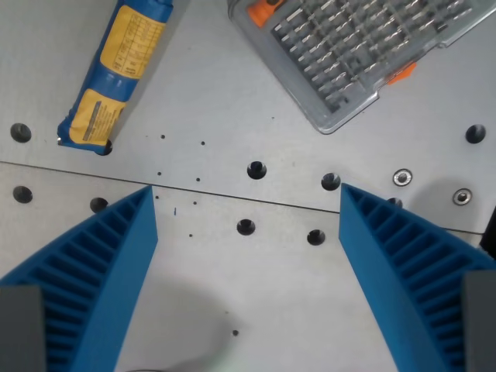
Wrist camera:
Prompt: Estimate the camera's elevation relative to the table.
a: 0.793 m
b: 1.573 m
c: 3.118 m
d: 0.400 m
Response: d: 0.400 m

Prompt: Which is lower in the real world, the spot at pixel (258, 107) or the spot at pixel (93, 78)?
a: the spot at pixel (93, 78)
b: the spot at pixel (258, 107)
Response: b: the spot at pixel (258, 107)

